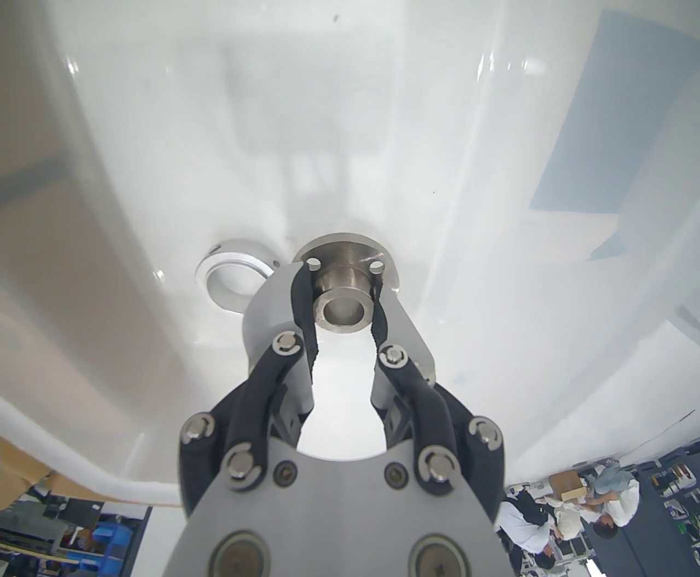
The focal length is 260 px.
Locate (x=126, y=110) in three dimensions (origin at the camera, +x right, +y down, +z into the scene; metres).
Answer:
(-0.092, -0.078, 0.104)

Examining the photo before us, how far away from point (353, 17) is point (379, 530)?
0.155m

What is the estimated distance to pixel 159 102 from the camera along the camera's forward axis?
104 mm

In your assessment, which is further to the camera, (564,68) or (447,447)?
(564,68)

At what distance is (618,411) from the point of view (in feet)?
6.213

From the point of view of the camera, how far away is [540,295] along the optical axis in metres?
0.185

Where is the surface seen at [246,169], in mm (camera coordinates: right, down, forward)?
(-45, -58, 123)

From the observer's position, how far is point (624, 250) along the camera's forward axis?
0.171m

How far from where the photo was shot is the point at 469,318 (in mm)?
193

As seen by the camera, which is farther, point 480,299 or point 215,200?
point 480,299

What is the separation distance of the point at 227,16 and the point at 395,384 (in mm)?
143

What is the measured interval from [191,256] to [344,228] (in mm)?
90

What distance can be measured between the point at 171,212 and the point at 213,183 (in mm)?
29

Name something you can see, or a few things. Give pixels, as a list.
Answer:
- shiny ring (233, 277)

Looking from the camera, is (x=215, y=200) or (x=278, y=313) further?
(x=215, y=200)

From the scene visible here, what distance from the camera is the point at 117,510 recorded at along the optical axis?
3.186 meters

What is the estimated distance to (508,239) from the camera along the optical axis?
152 mm

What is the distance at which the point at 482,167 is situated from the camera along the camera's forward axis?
12.6 cm
